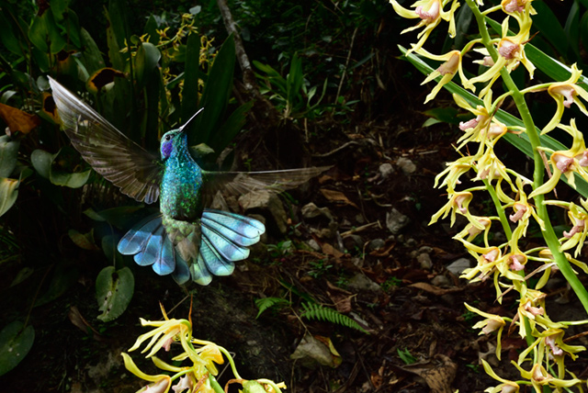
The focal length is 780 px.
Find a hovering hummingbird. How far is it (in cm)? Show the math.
Location: (175, 190)
Edge pixels: (49, 80), (247, 248)
Span in pixels = √((247 - 49)² + (248 - 80)²) = 260 px
Actual span ≈ 12.2 cm
Depth = focal length × actual span / span in pixels = 780 × 12.2 / 260 = 36.6 cm
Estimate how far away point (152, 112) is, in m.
0.512
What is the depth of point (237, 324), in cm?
54.9
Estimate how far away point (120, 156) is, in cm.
37.6
